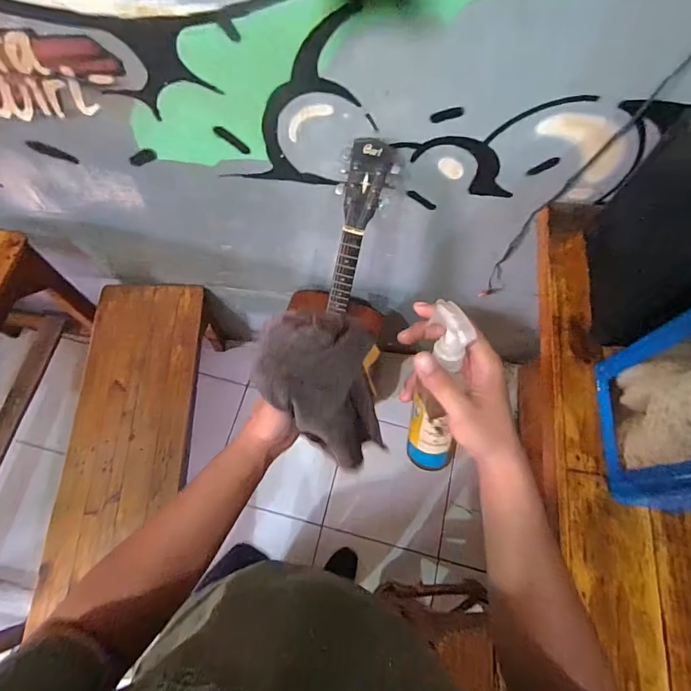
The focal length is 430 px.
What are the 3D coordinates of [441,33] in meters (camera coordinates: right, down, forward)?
(0.135, -0.437, 0.610)

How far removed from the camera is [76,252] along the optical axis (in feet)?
4.181

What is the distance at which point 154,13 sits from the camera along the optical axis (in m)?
0.604

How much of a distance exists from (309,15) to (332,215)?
50.4 cm

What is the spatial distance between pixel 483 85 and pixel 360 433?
0.571 m

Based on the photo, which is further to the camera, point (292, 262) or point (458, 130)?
point (292, 262)

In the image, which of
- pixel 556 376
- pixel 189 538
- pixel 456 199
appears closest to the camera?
pixel 189 538

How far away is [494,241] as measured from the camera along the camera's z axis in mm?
1059

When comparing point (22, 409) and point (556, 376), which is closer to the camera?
point (556, 376)

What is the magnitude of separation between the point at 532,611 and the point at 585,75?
28.42 inches

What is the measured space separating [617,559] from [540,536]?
1.242 feet

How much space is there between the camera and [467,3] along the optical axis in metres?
0.572

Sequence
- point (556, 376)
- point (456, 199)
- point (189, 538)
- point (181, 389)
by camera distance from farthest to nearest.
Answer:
point (181, 389), point (456, 199), point (556, 376), point (189, 538)

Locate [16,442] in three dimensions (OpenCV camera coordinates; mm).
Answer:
(-1152, 339, 1514)

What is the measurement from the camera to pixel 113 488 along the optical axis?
111.2cm

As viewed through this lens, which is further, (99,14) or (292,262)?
(292,262)

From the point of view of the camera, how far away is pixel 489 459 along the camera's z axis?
14.95 inches

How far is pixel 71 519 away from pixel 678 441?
1.262 metres

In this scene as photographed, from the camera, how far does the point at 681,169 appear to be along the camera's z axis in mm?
612

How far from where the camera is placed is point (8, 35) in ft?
2.135

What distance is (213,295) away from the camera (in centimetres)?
144.2

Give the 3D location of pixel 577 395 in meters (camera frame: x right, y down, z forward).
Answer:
(0.393, 0.085, 0.740)

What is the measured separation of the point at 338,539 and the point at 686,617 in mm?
1035
